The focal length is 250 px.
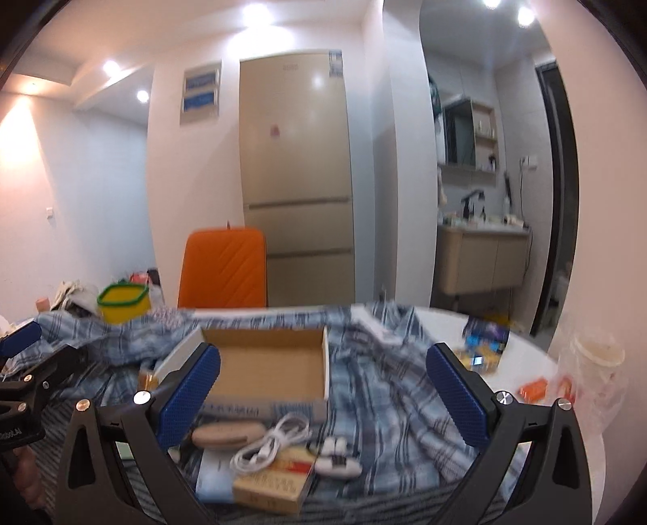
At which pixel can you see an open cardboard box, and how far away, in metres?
[267,364], 0.382 metres

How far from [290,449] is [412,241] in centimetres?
123.0

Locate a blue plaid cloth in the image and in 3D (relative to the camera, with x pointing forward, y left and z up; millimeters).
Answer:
(376, 384), at (315, -74, -156)

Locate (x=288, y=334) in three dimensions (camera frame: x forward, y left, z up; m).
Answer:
(0.422, 0.062, -0.110)

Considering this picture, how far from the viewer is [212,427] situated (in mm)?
220

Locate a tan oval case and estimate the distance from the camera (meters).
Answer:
(227, 434), 0.211 meters

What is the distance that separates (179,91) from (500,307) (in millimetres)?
3202

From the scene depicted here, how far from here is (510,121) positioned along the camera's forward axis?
4.405ft

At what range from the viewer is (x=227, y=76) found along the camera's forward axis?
1.27 meters

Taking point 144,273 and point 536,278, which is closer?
point 536,278

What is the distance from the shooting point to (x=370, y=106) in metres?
1.41

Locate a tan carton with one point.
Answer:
[271,489]

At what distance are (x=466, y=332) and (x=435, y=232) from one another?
976 millimetres

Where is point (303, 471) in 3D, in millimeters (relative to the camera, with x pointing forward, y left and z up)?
(185, 19, -195)

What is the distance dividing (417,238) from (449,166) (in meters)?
0.79

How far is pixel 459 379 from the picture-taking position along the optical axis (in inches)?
2.99

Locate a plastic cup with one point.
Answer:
(595, 364)

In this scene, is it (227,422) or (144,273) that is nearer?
(227,422)

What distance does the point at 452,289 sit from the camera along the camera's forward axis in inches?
53.99

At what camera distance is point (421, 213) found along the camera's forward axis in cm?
123.1

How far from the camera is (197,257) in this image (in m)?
0.78

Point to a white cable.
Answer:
[271, 444]

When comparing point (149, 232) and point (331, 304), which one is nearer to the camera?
point (331, 304)
